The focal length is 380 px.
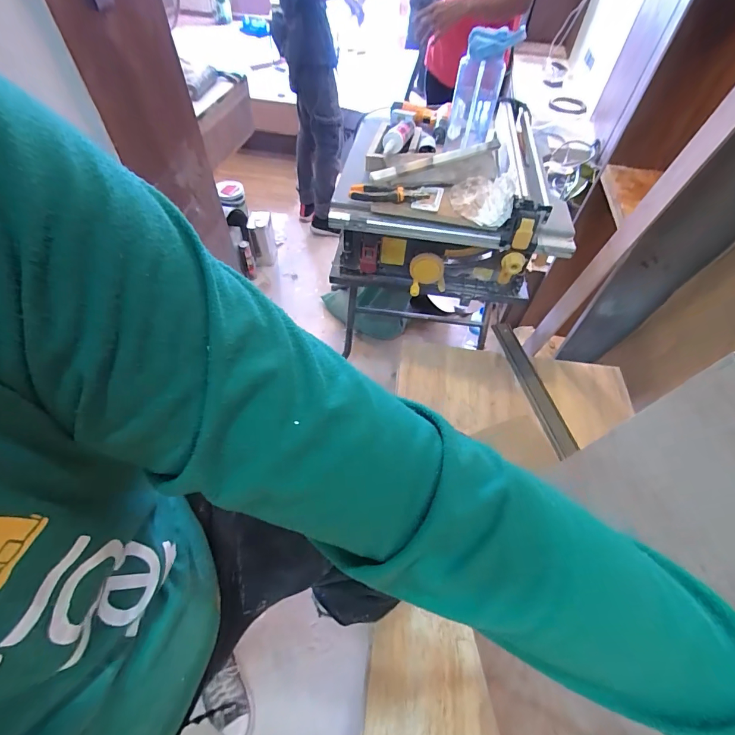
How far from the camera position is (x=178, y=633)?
30.9cm

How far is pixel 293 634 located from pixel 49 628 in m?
1.173

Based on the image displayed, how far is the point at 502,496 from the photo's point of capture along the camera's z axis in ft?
0.650

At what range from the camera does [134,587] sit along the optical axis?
25.4 centimetres

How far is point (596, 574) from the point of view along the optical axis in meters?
0.188

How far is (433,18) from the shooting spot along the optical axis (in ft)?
3.680

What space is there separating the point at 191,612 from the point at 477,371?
0.850 metres

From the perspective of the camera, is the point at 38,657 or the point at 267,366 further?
the point at 38,657

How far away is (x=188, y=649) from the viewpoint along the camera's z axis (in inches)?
12.56

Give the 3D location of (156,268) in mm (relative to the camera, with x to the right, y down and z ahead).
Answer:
(-78, -36, 141)

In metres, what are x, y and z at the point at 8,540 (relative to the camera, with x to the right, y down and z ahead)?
(-0.135, 0.065, 0.144)

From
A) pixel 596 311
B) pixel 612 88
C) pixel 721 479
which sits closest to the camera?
pixel 721 479

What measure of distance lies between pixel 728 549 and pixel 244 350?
0.446 metres

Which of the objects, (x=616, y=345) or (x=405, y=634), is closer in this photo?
(x=405, y=634)

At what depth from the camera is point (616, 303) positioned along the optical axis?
3.411 ft

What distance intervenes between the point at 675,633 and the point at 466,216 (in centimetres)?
87.3

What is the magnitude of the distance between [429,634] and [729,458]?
568 mm

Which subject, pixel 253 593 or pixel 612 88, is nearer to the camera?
pixel 253 593

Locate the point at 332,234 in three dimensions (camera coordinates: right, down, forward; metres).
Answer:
(-0.201, -0.767, 2.205)

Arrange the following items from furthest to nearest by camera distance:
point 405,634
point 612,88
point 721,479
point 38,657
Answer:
point 612,88 → point 405,634 → point 721,479 → point 38,657

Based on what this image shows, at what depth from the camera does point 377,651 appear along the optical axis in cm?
68.8

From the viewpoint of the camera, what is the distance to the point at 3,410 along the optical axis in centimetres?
12.3

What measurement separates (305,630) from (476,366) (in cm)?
93.1
